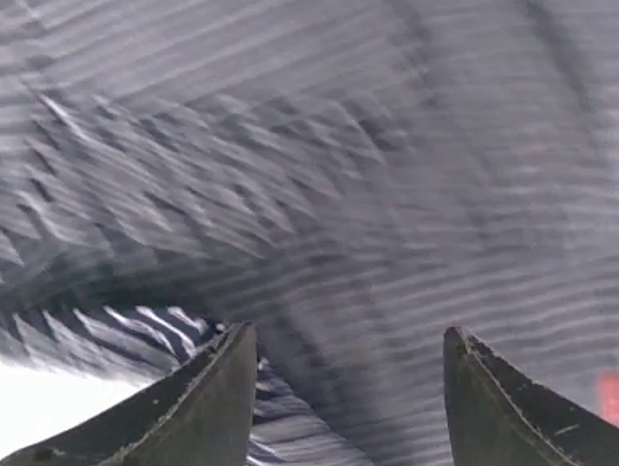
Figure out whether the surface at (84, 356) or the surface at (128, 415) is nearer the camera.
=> surface at (128, 415)
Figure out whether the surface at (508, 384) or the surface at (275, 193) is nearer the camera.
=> surface at (508, 384)
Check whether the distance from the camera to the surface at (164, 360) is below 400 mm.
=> Yep.
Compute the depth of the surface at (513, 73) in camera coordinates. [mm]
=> 183
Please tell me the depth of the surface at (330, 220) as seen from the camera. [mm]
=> 192
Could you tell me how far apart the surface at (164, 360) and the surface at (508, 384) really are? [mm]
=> 121
